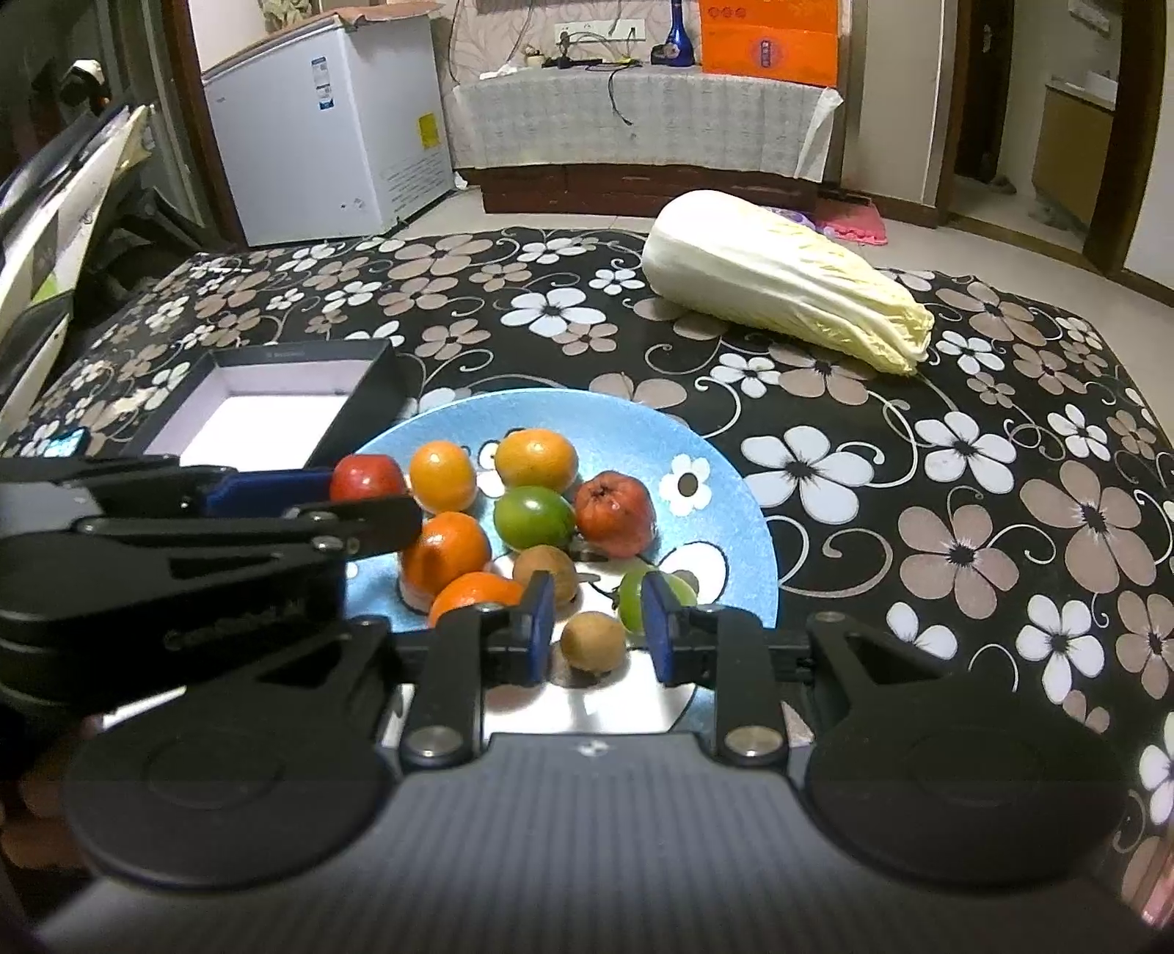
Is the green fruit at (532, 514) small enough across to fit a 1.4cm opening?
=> No
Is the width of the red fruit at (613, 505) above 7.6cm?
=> No
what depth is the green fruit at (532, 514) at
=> 22.2cm
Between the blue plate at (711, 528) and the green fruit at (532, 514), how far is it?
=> 7.5cm
